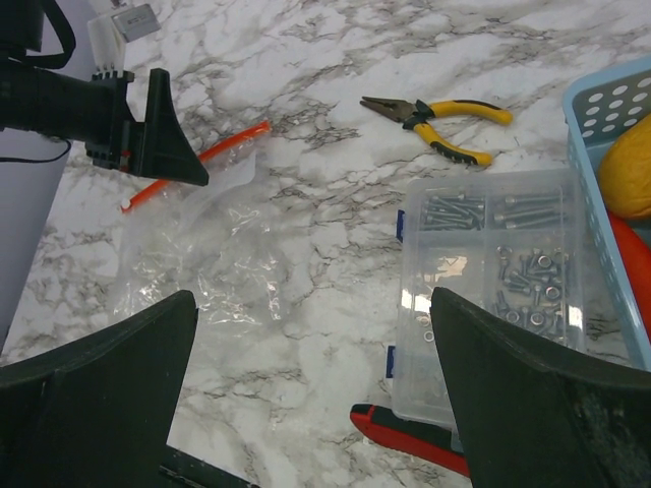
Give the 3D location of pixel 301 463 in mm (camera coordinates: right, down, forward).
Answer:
(-25, 206, 376)

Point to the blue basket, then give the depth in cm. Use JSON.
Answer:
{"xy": [610, 111], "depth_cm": 29.4}

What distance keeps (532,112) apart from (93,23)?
1.365 feet

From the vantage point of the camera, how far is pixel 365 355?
1.234 ft

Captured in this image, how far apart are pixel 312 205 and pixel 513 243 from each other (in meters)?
0.212

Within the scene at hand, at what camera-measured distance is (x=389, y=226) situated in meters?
0.399

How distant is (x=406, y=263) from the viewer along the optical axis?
0.340 m

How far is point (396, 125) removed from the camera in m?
0.426

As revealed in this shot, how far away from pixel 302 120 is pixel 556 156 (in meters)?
0.278

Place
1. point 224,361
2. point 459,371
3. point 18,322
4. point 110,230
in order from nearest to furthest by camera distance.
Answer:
1. point 459,371
2. point 224,361
3. point 110,230
4. point 18,322

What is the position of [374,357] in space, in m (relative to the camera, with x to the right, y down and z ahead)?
(0.043, 0.104, 0.372)

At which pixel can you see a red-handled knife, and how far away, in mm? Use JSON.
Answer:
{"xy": [407, 436], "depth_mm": 309}

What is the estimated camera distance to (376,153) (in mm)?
428

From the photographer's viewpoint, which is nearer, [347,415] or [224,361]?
[347,415]

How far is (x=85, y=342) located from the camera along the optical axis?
9.5 cm

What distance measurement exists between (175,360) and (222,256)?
1.196ft

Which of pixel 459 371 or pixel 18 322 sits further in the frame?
pixel 18 322

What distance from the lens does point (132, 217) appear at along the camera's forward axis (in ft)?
1.876

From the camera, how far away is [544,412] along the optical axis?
0.230 feet
